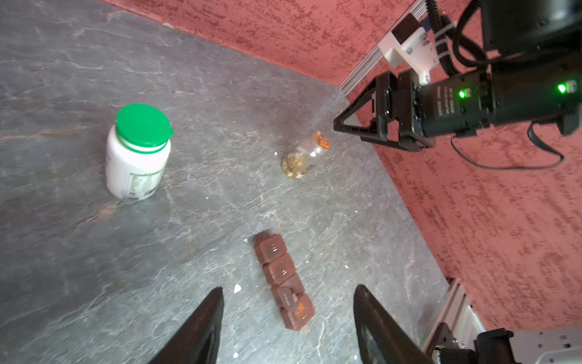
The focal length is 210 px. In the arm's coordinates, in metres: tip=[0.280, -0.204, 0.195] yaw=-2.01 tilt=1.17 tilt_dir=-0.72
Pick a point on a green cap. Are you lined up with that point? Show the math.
Green cap: pixel (142, 125)
Going straight down, the gripper lands at: (190, 322)
Error right in the image ≈ -0.096 m
Error up in the image ≈ 0.124 m
Image right, in the arm's axes = (cos(yaw), sin(yaw)) = (cos(-2.01), sin(-2.01)) = (-0.425, -0.905)
Image up, in the arm's axes = (-sin(yaw), cos(yaw)) = (0.905, -0.425)
Move = error right × image right + error up × image up = -0.096 × (-0.425, -0.905) + 0.124 × (0.905, -0.425) = (0.153, 0.034) m
Target = tip + move = (0.280, -0.204) + (0.153, 0.034) = (0.433, -0.170) m
Distance to move = √(0.153² + 0.034²) = 0.157 m
Lined up (within 0.02 m)? 0.157 ≥ 0.02, so no
